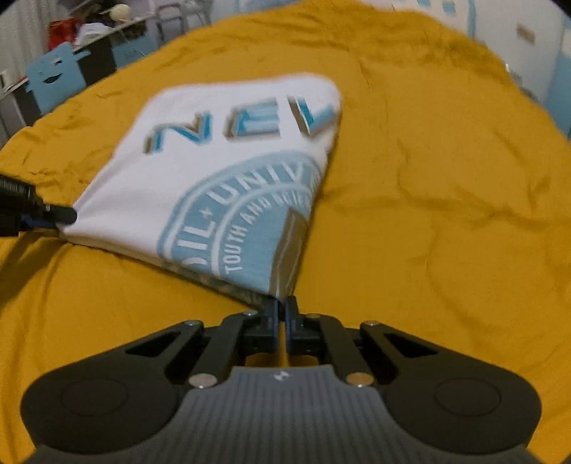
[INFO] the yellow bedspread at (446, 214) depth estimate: 0.21 meters
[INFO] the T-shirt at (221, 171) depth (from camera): 0.18 meters
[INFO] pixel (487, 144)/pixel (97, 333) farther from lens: pixel (487, 144)
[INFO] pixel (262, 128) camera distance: 0.22 meters
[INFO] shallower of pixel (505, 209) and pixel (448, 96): pixel (505, 209)
